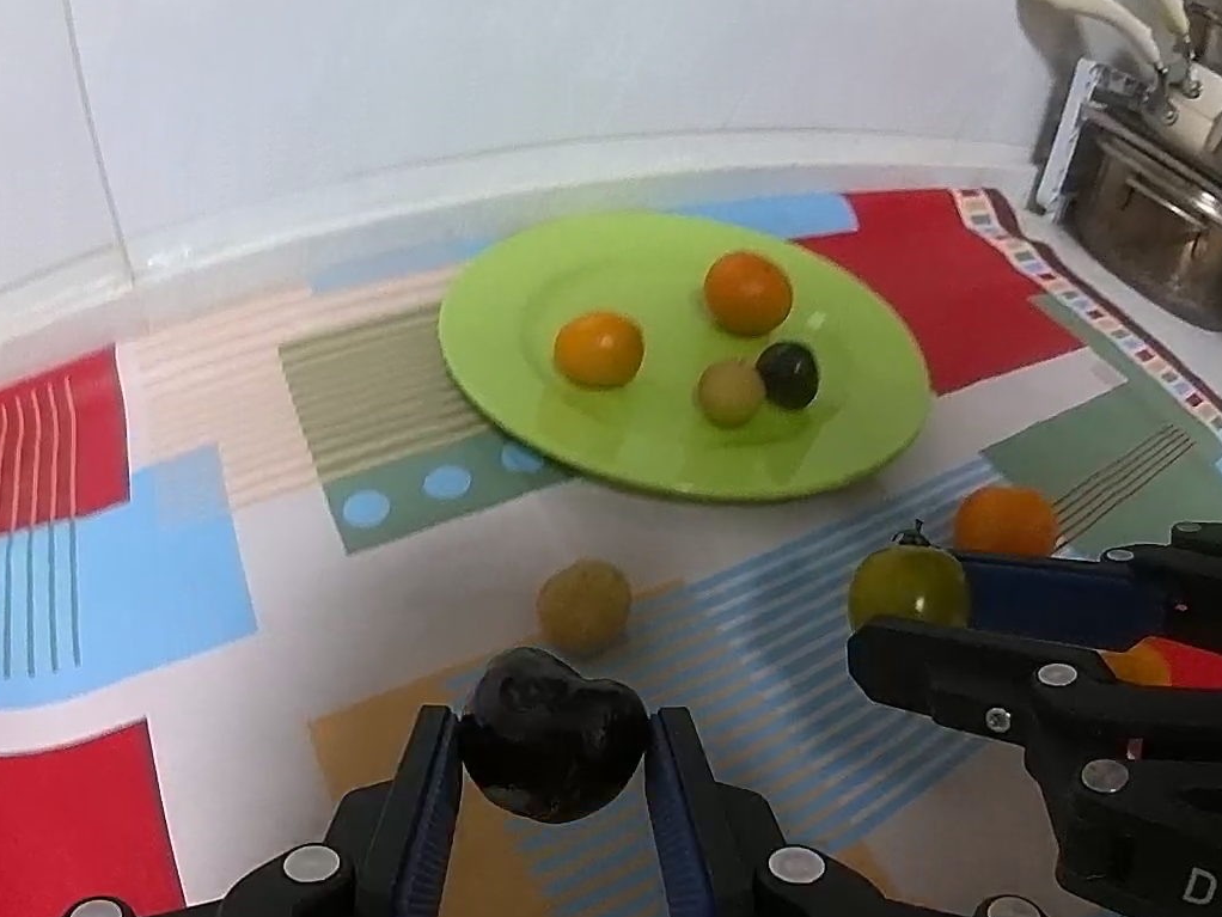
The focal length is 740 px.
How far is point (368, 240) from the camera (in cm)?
33.5
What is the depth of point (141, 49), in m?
0.23
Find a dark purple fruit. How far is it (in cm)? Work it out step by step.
Position in the image: (554, 747)
Endpoints: (463, 704), (632, 777)
Apparent size = sqrt((632 - 463)^2 + (777 - 704)^2) = 184 px
Actual size ≈ 2.9 cm
Distance = focal length * actual size / apparent size = 740 * 2.9 / 184 = 11.7 cm
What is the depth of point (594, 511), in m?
0.26
